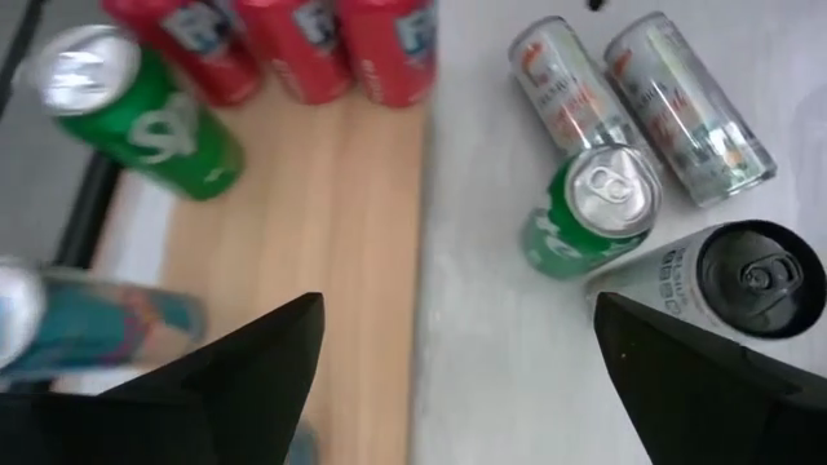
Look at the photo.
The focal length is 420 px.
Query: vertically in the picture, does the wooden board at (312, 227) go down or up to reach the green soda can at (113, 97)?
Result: up
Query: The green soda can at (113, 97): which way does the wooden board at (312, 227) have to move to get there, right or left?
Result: left
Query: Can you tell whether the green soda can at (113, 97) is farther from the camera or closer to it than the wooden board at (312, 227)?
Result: closer
